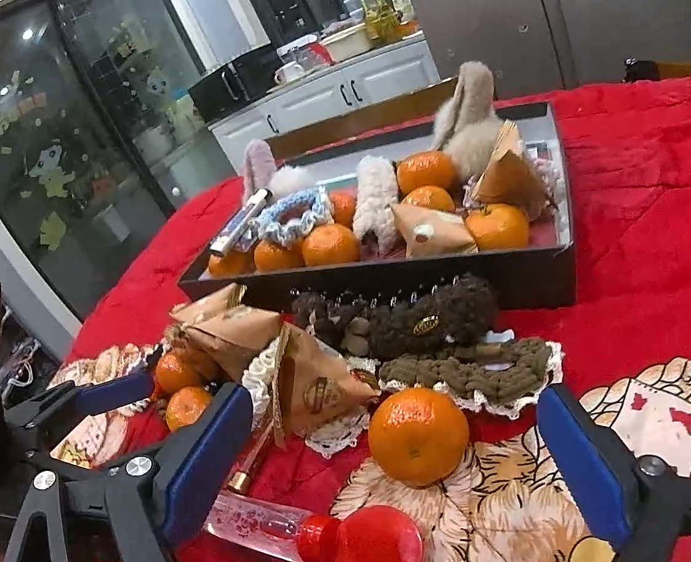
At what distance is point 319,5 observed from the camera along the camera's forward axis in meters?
1.705

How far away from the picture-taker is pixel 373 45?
4.858 feet

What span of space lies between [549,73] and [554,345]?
1.138 meters

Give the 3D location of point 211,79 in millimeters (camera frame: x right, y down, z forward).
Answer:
(-727, -1037, 1698)

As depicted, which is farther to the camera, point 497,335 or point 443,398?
point 497,335

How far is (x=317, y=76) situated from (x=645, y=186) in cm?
168.0

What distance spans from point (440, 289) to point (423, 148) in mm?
224

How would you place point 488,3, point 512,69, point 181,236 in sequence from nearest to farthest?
point 181,236
point 488,3
point 512,69

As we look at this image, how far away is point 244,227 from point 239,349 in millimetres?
152

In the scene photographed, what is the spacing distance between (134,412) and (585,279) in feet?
1.122

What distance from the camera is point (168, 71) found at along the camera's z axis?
1.807 meters

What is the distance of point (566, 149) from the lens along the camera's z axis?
0.905ft

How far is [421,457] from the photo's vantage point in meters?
0.129

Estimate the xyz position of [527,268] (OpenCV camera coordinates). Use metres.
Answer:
(0.084, -0.006, 0.163)

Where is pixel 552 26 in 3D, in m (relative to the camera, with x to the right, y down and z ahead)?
(0.576, -0.753, 0.801)

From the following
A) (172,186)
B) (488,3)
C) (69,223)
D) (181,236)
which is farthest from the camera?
(172,186)

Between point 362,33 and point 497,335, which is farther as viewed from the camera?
point 362,33

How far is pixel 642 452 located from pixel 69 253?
1840 mm

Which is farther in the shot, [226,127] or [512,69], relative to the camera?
[226,127]

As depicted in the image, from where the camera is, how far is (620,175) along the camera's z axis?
0.716ft

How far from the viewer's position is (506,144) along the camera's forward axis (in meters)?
0.200

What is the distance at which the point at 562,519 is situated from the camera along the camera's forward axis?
0.100m

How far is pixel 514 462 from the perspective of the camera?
0.421 feet
